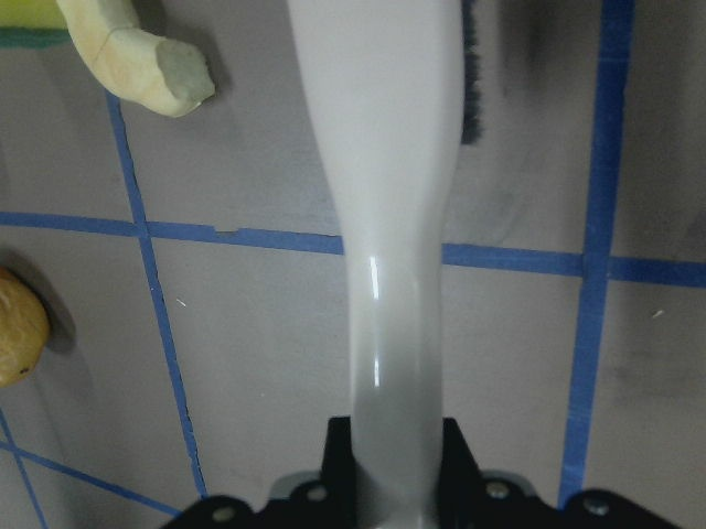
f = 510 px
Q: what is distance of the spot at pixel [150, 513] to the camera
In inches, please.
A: Approximately 16.5 in.
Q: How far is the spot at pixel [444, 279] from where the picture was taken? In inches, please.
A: Approximately 9.2 in.
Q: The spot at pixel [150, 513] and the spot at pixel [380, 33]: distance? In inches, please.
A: Approximately 17.3 in.
